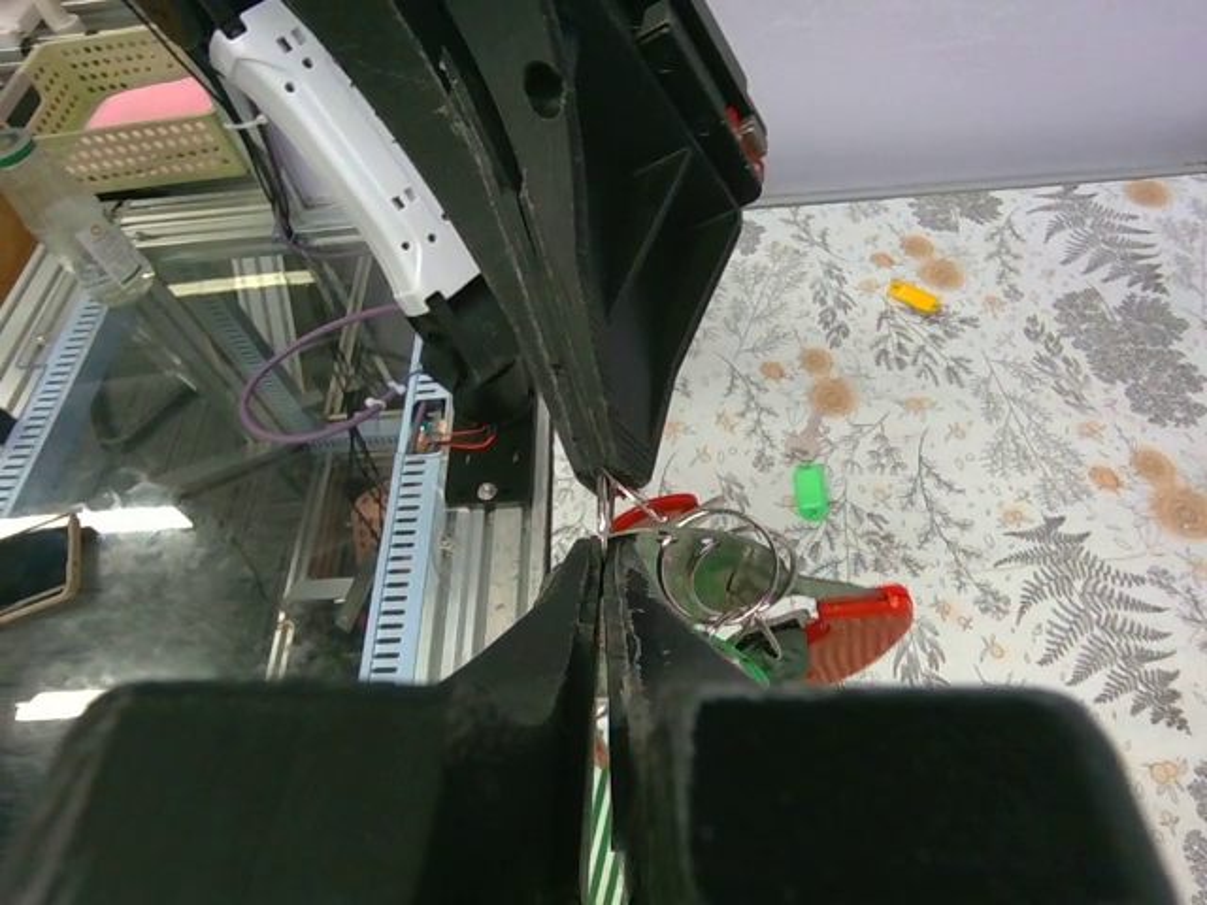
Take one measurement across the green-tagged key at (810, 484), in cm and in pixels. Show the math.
Physical span ≈ 4.7 cm
Opposite edges: (808, 464), (815, 522)
Span in the image = sqrt((815 - 808)^2 + (522 - 464)^2) = 58 px
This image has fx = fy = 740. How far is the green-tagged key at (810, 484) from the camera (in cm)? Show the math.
Depth = focal length * physical span / span in the image = 740 * 4.7 / 58 = 60.0 cm
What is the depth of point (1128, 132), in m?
0.762
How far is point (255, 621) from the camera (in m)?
0.549
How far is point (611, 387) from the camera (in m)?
0.155
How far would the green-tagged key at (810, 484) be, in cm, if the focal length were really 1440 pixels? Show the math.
Depth = focal length * physical span / span in the image = 1440 * 4.7 / 58 = 116.7 cm
